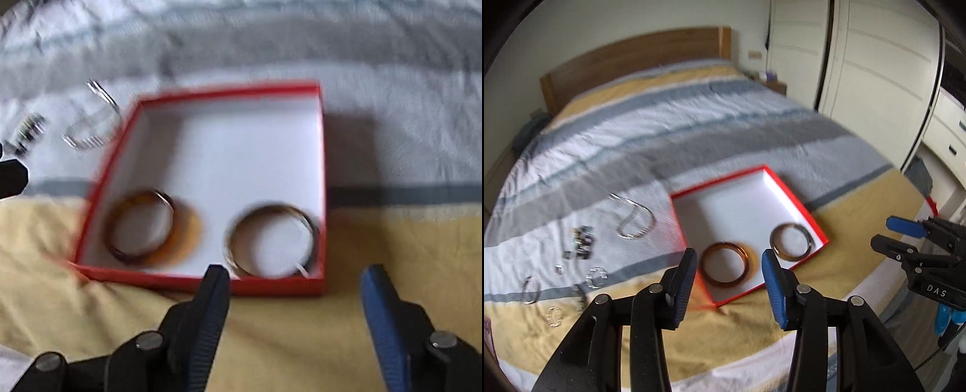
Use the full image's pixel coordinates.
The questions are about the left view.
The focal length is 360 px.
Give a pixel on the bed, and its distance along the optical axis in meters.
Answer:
[417,34], 0.431 meters

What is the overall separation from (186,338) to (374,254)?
0.208m

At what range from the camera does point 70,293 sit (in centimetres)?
27.7

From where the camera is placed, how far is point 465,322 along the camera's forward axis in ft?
0.668

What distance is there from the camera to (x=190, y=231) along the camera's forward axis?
12.13 inches

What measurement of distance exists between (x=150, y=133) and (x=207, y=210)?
0.138m

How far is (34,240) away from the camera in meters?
0.324

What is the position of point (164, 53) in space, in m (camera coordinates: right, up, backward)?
(-0.123, 0.216, -0.507)

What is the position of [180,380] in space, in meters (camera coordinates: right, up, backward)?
(-0.015, -0.042, -0.073)

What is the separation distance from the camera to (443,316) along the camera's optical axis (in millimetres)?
212

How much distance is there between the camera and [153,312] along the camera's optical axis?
25.7cm

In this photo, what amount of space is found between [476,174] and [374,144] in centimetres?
10.4

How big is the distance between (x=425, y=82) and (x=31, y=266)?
0.475 meters

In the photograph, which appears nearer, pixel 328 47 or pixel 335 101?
pixel 335 101

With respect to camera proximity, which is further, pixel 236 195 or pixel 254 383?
pixel 236 195

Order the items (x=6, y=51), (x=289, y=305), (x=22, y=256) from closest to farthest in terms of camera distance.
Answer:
1. (x=289, y=305)
2. (x=22, y=256)
3. (x=6, y=51)

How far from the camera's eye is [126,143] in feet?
1.187

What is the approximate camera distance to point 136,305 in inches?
10.32
